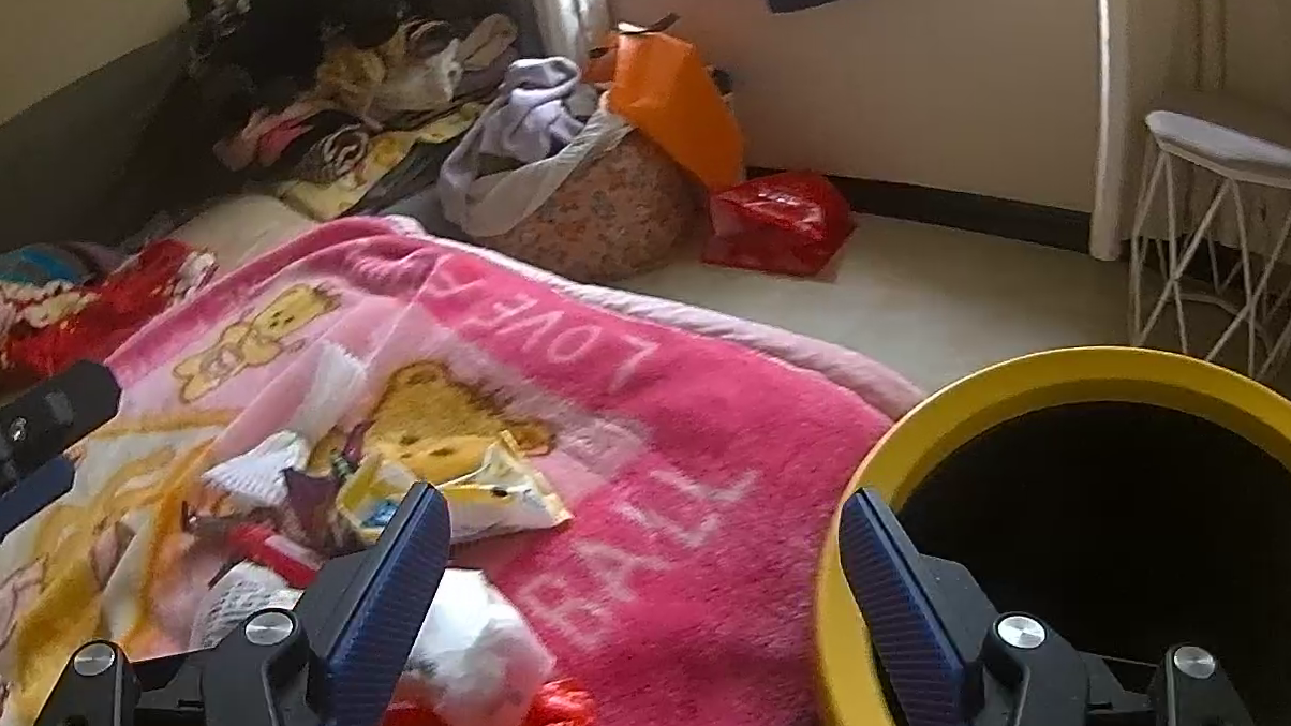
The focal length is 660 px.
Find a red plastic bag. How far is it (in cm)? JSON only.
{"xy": [784, 223], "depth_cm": 144.7}
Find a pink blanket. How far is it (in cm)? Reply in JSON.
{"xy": [700, 460], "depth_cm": 32.5}
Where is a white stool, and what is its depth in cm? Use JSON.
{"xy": [1188, 150], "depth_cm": 66.7}
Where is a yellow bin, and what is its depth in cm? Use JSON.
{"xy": [1134, 499], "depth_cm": 26.9}
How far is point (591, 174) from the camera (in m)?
1.456
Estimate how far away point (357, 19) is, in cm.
147.3
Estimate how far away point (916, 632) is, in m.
0.080
